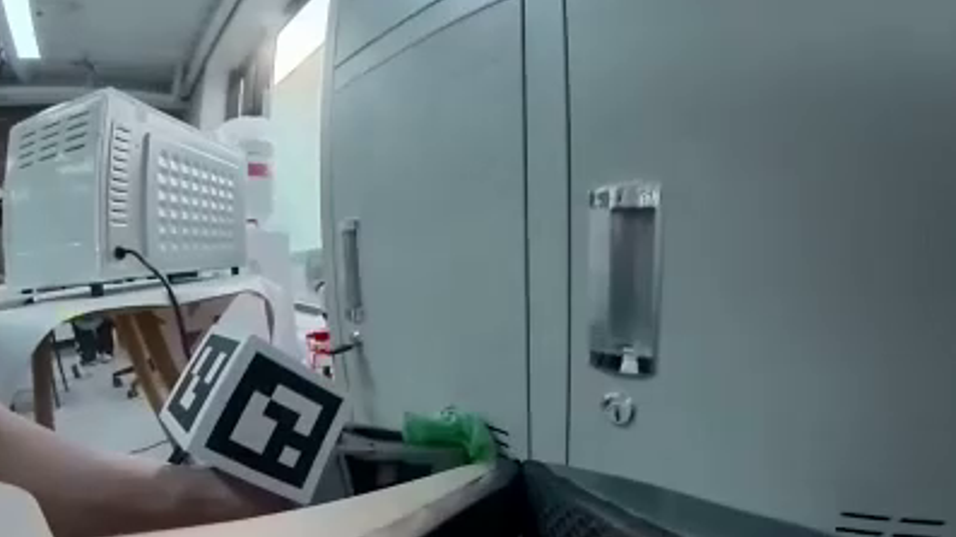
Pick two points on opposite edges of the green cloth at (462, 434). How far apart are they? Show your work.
True size ≈ 7.1 cm
Edge pixels: (406, 419), (494, 443)
Size in the image = √((494 - 406)² + (443 - 419)²) = 91 px
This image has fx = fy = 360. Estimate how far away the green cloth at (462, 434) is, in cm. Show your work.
Distance from the camera = focal length × true size / size in the image = 360 × 7.1 / 91 = 28.1 cm
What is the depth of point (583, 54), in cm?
19.9
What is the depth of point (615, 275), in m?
0.207
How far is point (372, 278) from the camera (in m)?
0.348
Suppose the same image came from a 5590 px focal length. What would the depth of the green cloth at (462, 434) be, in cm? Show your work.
Distance from the camera = focal length × true size / size in the image = 5590 × 7.1 / 91 = 436.1 cm
